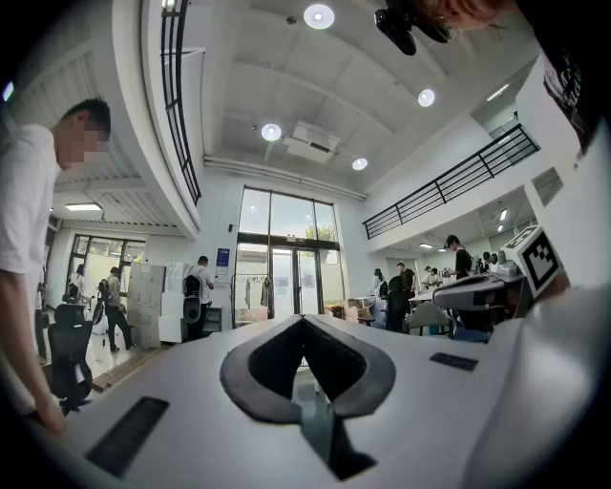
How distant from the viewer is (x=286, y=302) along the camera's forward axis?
3.781m

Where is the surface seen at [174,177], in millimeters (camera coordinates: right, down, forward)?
(-1818, -975, 1530)

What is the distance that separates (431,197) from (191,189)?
21.114 ft

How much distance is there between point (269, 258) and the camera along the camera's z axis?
3925 millimetres

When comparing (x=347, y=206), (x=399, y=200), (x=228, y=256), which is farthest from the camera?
(x=347, y=206)

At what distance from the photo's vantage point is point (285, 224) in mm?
4472

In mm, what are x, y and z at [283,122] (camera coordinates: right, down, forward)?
(-553, -3615, 3453)

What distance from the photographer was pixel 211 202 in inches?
135.23

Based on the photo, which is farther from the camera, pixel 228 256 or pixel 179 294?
pixel 228 256

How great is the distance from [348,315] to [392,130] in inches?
237.89

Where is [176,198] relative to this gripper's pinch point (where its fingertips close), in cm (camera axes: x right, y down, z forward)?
(-200.4, -80.5, 168.1)

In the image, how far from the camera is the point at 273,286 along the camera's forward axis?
3.772 meters

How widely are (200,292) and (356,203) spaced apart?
611.2cm

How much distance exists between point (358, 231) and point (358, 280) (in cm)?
187.7

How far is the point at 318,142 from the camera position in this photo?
3.262 m

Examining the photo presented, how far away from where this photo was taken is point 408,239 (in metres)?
3.992

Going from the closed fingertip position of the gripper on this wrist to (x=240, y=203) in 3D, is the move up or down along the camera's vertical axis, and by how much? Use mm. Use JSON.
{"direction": "up", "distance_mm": 1237}

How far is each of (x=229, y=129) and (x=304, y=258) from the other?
4666 millimetres

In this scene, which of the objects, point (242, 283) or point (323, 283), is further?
point (323, 283)

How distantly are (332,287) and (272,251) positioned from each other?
220.9cm

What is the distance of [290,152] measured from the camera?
3.925 metres

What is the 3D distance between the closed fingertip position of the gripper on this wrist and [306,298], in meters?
4.179

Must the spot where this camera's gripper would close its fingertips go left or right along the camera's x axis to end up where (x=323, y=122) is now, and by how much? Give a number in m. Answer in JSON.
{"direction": "right", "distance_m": 0.627}

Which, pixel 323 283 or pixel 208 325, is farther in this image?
pixel 323 283

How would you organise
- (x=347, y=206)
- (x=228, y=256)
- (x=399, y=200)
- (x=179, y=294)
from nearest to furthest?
1. (x=179, y=294)
2. (x=228, y=256)
3. (x=399, y=200)
4. (x=347, y=206)

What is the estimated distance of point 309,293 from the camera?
4.097m

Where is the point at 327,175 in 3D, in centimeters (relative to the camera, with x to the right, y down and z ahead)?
(104.7, -283.0, 539.9)
